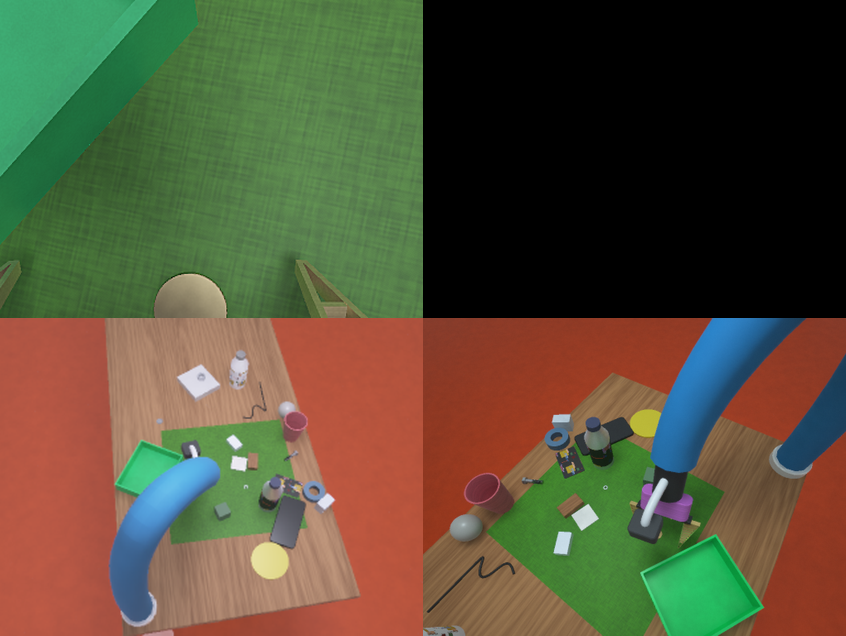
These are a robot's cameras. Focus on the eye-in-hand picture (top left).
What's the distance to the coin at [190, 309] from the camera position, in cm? About 12.8 cm
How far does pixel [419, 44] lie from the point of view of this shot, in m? About 0.134 m
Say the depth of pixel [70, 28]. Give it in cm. About 13.4 cm
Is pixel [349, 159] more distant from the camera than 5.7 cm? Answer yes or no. Yes
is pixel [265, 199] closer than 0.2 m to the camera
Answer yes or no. Yes
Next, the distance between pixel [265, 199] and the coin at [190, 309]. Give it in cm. About 4.1 cm
